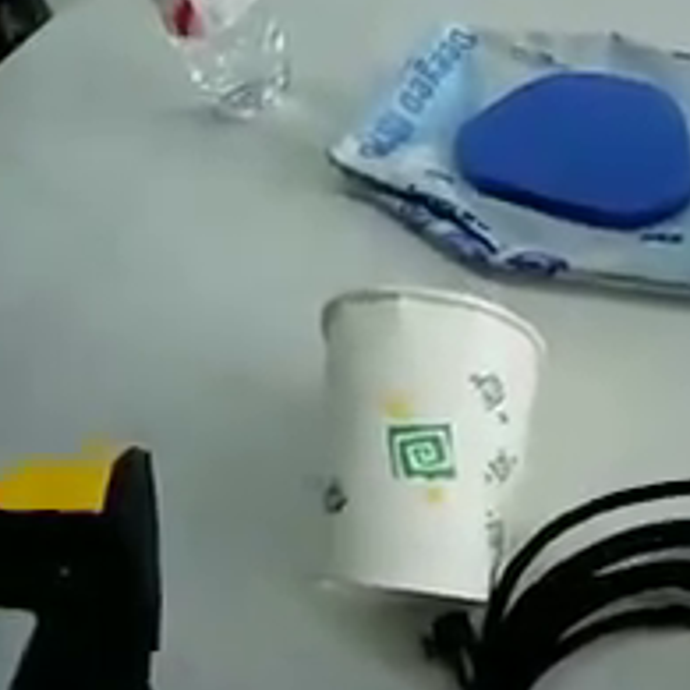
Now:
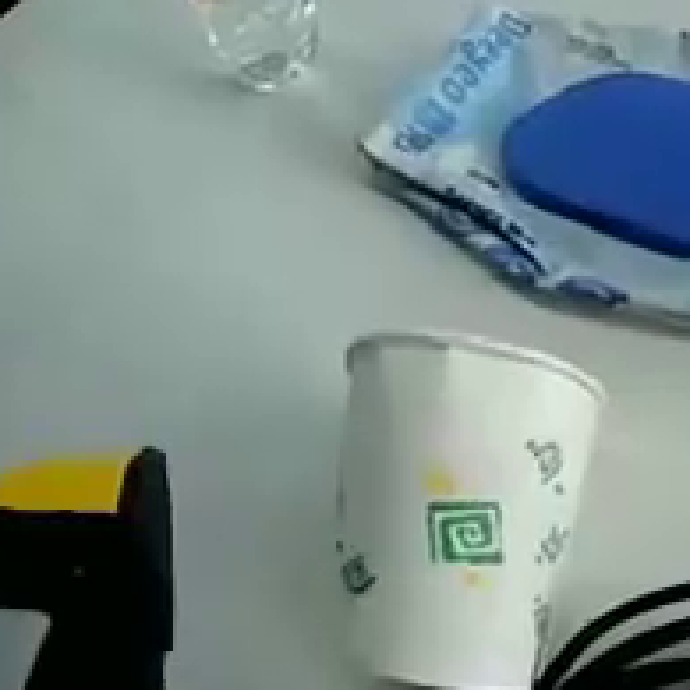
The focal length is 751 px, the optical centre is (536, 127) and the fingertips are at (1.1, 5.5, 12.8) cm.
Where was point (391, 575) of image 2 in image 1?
[359, 495]
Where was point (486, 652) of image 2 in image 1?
[447, 560]
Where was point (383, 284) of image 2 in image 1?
[352, 273]
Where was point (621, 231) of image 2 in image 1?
[561, 211]
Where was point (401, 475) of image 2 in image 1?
[364, 407]
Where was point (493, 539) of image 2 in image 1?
[446, 457]
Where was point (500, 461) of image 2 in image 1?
[449, 391]
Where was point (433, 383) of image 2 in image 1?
[387, 327]
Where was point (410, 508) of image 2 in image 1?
[373, 433]
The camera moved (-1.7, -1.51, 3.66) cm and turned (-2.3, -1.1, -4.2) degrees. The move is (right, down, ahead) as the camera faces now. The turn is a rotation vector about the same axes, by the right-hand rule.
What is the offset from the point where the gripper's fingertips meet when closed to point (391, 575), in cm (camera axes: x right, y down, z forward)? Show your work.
Same point in image 1: (359, 495)
Lens distortion: too large to triangulate
Estimated depth: about 14.5 cm
Right of the camera: about -3.3 cm
Down from the camera: about 10.1 cm
Offset = (right, down, depth) - fingertips = (-3.3, 10.1, 14.5) - (1.1, 5.5, 12.8) = (-4.4, 4.6, 1.7) cm
Is that point where the fingertips would close? no
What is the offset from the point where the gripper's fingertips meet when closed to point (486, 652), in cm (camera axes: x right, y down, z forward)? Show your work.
Same point in image 1: (447, 560)
Lens distortion: too large to triangulate
Estimated depth: about 13.8 cm
Right of the camera: about -1.1 cm
Down from the camera: about 11.8 cm
Offset = (right, down, depth) - fingertips = (-1.1, 11.8, 13.8) - (1.1, 5.5, 12.8) = (-2.2, 6.3, 1.0) cm
Is that point where the fingertips would close? no
